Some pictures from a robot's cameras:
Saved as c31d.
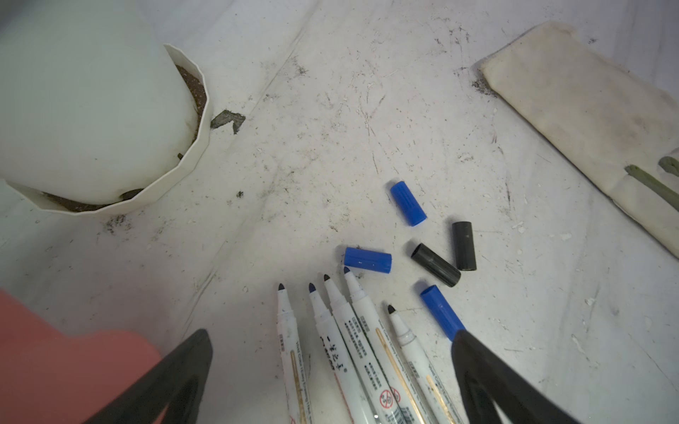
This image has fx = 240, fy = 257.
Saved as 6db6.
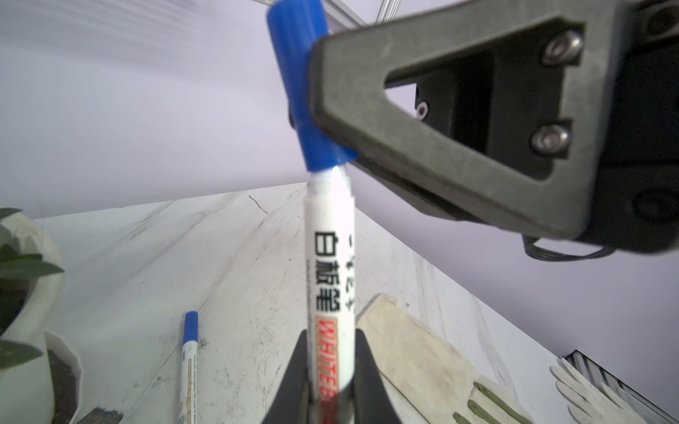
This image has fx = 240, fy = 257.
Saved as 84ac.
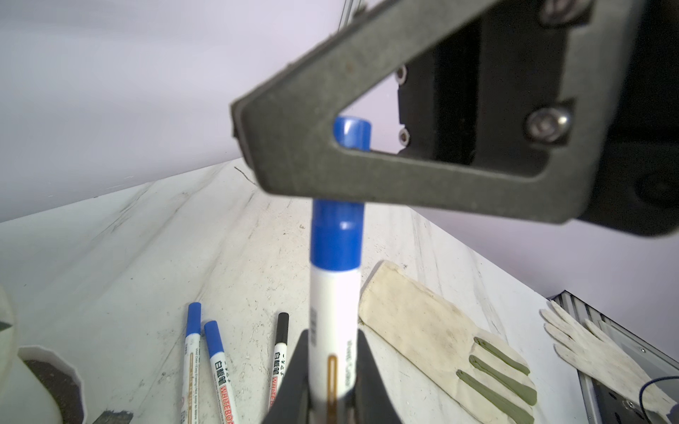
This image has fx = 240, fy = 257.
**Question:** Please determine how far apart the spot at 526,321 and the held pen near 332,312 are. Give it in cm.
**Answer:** 54.1 centimetres

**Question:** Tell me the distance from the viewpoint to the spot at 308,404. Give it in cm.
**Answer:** 5.9 centimetres

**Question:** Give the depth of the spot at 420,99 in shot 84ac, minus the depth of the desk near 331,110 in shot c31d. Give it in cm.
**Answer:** -14.8 centimetres

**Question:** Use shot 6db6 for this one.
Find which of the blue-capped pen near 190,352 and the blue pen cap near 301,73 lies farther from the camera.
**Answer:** the blue-capped pen

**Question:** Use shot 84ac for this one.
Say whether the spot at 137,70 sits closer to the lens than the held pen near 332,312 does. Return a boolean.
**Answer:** false

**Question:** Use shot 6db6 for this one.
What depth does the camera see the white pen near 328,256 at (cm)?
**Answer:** 5.6 centimetres

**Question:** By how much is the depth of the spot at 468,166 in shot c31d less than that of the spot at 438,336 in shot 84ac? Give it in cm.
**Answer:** 12.6 centimetres

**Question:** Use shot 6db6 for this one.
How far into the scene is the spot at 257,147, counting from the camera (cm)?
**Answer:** 54.1 centimetres

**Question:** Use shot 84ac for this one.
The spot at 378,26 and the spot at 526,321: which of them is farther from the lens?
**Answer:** the spot at 526,321

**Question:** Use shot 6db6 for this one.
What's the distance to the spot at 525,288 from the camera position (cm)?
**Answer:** 53.9 centimetres

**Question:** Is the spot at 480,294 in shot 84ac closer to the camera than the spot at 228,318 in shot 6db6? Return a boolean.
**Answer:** false

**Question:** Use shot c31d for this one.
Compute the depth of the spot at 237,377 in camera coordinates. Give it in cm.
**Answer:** 16.0 centimetres

